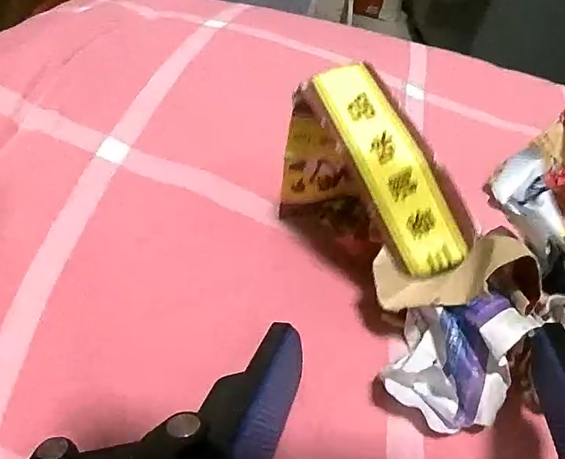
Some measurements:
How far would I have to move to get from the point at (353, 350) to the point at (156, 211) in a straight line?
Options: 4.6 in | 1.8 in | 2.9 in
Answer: 2.9 in
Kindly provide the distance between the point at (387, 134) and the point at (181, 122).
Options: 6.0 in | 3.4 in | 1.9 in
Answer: 3.4 in
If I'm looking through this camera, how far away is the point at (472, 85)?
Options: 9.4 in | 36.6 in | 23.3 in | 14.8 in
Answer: 9.4 in
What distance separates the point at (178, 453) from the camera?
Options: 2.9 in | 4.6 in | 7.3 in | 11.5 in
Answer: 2.9 in
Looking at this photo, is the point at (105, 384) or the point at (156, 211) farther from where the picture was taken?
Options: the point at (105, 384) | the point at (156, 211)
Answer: the point at (156, 211)
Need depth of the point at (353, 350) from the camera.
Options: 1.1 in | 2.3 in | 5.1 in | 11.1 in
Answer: 5.1 in
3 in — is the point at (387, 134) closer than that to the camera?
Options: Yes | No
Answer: No
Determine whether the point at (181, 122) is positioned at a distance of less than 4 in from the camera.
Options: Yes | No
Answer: No
